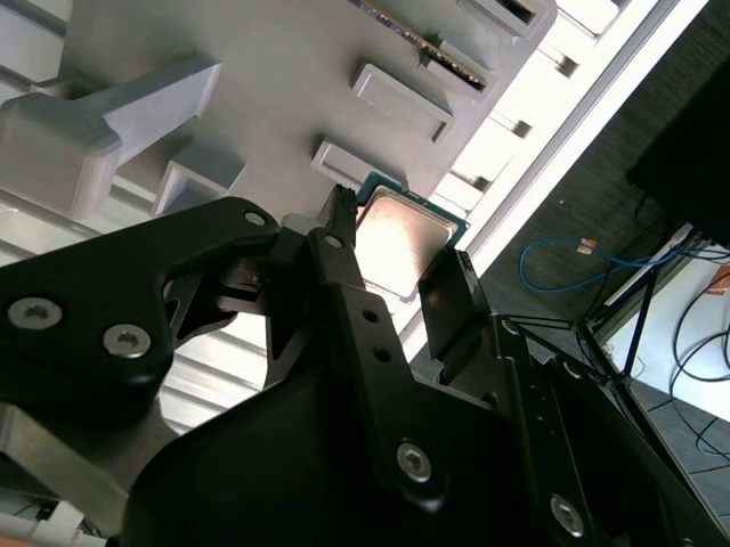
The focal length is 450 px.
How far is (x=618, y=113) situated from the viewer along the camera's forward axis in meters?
1.084

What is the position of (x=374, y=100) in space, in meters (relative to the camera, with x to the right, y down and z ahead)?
(0.006, -0.093, 0.245)

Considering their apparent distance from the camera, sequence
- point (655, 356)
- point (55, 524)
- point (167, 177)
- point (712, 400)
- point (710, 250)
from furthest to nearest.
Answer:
point (712, 400) → point (655, 356) → point (710, 250) → point (55, 524) → point (167, 177)

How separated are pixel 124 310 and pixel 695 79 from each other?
1.337m

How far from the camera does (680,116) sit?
1.085 m

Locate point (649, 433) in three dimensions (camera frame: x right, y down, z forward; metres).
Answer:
(0.623, 0.355, 0.974)

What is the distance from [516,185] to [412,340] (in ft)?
0.457

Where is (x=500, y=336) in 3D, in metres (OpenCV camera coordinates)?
(0.034, 0.016, 0.112)

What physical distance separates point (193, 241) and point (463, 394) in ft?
0.209

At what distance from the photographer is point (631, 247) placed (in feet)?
4.214

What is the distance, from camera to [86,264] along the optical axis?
0.243 ft

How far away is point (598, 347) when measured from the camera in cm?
119.7

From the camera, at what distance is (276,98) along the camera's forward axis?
0.252m

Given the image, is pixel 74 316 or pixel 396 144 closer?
pixel 74 316

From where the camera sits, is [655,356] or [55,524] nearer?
[55,524]

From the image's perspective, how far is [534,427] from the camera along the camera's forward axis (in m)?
0.082

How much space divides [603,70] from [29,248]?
387 mm

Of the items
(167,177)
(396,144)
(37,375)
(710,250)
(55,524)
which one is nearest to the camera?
(37,375)

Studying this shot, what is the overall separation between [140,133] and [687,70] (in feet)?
4.122

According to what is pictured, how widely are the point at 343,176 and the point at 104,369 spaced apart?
0.218 metres

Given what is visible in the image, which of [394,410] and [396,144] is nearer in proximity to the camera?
[394,410]

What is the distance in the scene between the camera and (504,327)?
118mm

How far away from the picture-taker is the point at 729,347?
1.308 meters
